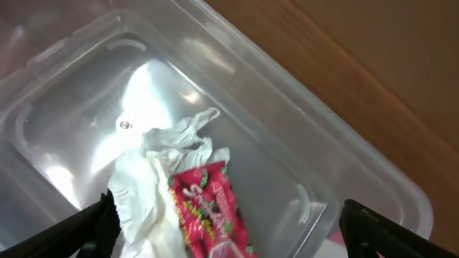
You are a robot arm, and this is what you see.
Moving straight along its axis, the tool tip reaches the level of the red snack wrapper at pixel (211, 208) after 7.3 cm.
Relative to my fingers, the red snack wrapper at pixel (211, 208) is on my left.
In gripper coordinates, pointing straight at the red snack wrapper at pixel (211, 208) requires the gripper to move down.
